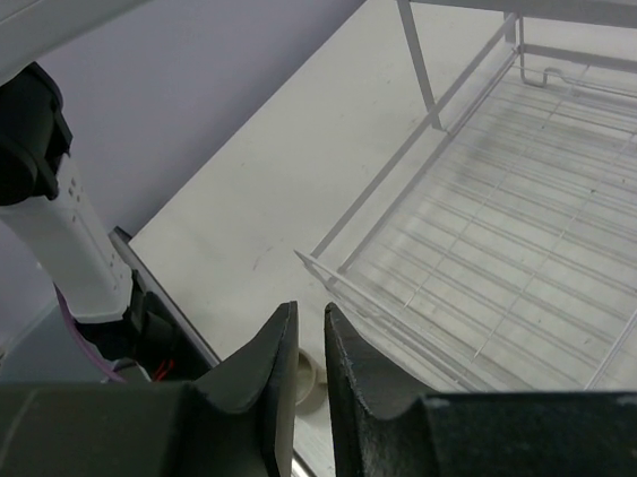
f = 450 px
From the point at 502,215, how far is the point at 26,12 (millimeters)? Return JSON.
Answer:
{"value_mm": 468}
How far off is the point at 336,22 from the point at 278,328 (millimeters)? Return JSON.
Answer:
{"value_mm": 897}
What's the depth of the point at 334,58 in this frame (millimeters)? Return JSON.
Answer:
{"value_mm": 807}
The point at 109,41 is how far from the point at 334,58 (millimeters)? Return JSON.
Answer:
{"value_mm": 372}
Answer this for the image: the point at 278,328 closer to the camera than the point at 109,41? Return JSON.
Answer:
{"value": true}
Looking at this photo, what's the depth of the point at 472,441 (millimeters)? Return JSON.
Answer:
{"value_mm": 39}
